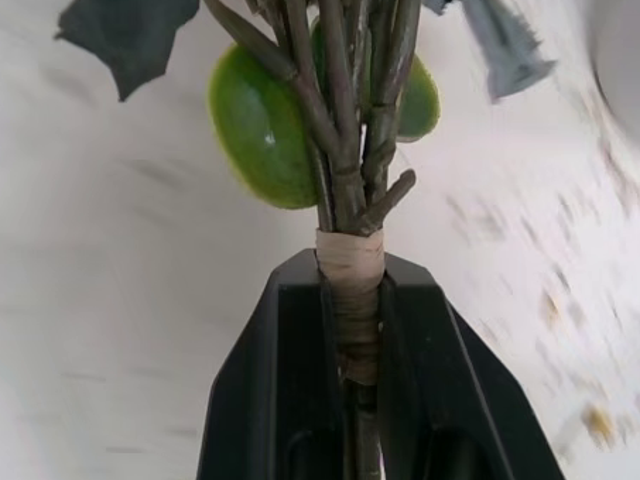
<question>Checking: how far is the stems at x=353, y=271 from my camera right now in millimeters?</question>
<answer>85</answer>
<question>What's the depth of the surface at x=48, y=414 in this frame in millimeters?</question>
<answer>142</answer>
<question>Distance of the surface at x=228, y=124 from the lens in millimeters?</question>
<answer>85</answer>
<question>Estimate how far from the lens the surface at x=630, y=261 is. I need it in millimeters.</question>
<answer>205</answer>
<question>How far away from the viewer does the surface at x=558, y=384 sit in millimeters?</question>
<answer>189</answer>
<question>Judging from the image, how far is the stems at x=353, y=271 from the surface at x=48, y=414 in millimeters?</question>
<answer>103</answer>
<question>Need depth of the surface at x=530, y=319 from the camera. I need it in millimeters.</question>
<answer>190</answer>
